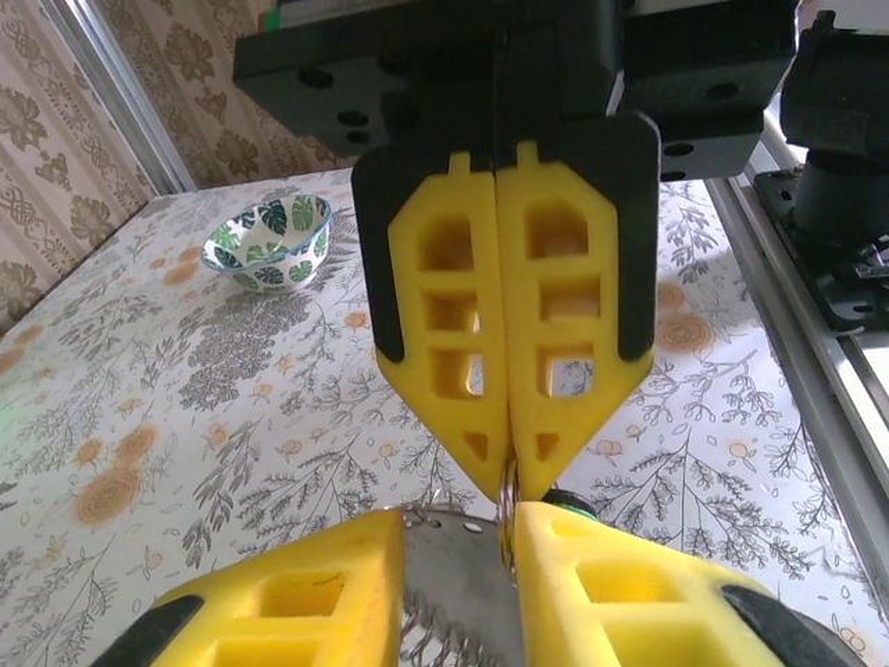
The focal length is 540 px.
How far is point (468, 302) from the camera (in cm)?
10.5
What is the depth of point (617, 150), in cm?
8.5
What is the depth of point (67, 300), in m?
0.59
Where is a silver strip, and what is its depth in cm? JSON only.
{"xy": [78, 21], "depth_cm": 65.4}
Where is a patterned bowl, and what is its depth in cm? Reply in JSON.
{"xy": [245, 243], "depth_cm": 52.6}
